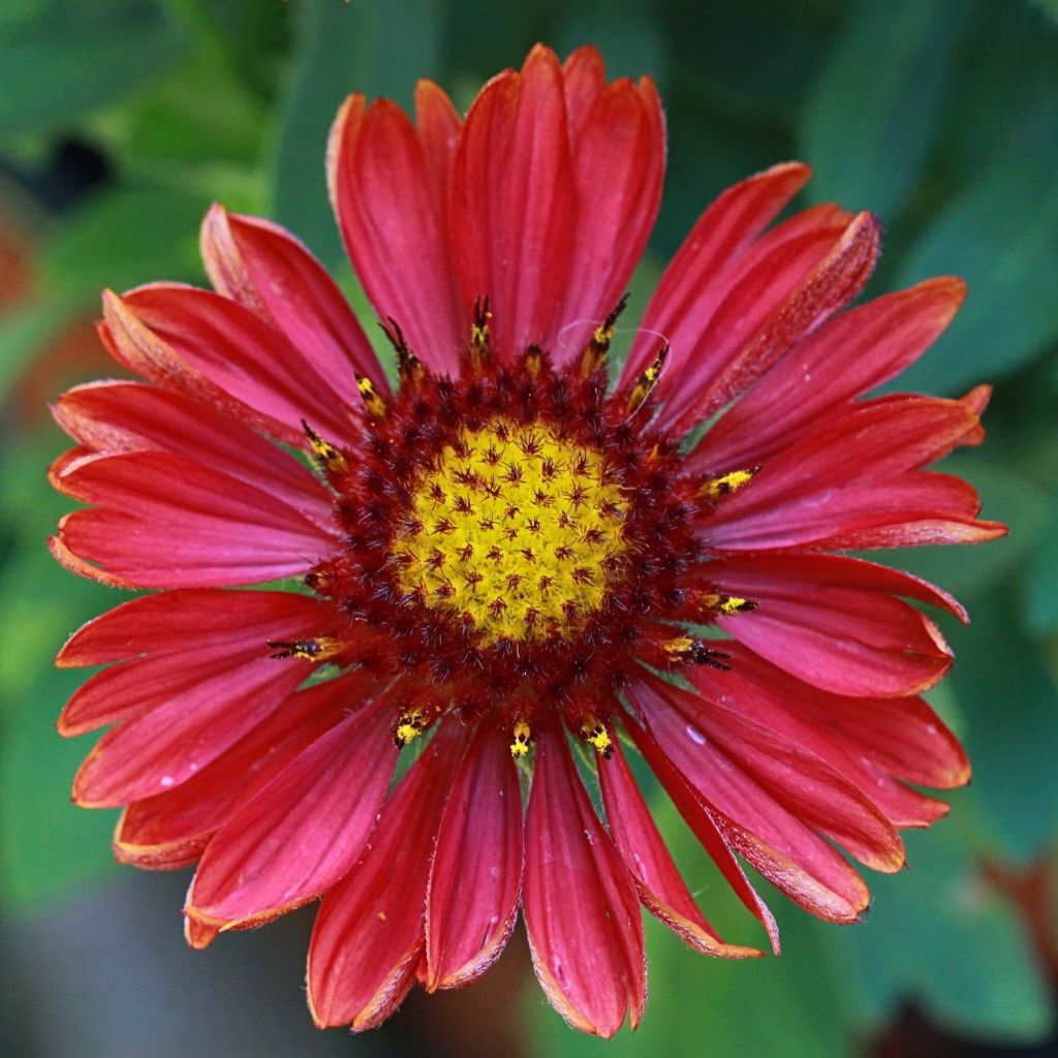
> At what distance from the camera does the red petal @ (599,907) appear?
13.9cm.
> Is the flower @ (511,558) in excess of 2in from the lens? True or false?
True.
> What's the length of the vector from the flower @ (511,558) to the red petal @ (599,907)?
2.7cm.
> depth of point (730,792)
14.2cm.
